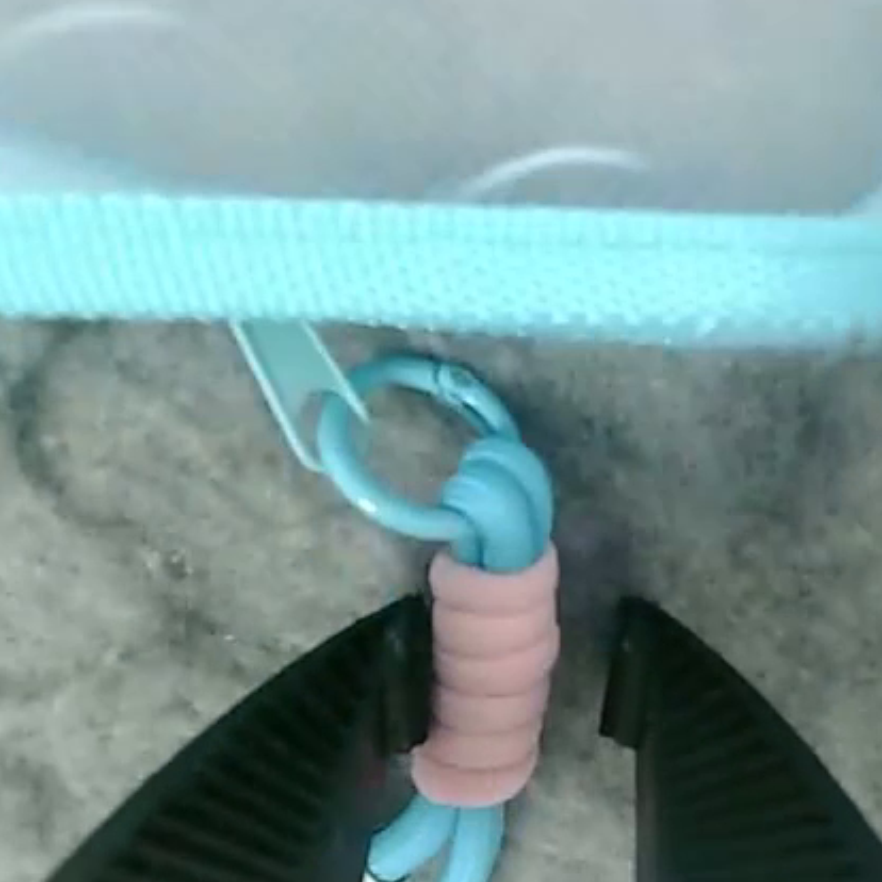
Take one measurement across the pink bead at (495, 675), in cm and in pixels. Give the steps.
Physical size ≈ 1.4 cm
Endpoints: (434, 670), (550, 680)
Size in pixels = √((550 − 434)² + (680 − 670)²) = 116 px
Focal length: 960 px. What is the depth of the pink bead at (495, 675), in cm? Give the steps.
Distance from the camera = focal length × physical size / size in pixels = 960 × 1.4 / 116 = 11.6 cm
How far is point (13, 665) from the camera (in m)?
0.123
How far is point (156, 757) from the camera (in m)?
0.127
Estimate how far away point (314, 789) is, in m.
0.095
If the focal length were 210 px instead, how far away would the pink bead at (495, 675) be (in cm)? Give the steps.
Distance from the camera = focal length × physical size / size in pixels = 210 × 1.4 / 116 = 2.5 cm
